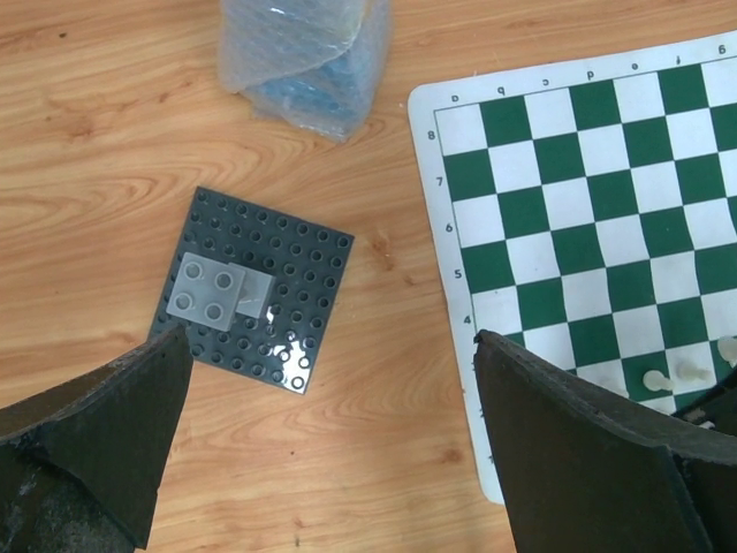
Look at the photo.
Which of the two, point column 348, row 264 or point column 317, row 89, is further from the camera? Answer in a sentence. Point column 348, row 264 is farther.
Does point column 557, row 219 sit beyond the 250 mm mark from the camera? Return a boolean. True
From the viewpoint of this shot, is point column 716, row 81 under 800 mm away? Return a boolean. True
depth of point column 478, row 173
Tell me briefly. Approximately 402 mm.
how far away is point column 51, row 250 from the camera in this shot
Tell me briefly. Roughly 372 mm.
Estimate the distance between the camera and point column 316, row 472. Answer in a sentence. Point column 316, row 472 sits about 385 mm away.
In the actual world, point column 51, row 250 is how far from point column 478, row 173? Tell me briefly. approx 341 mm
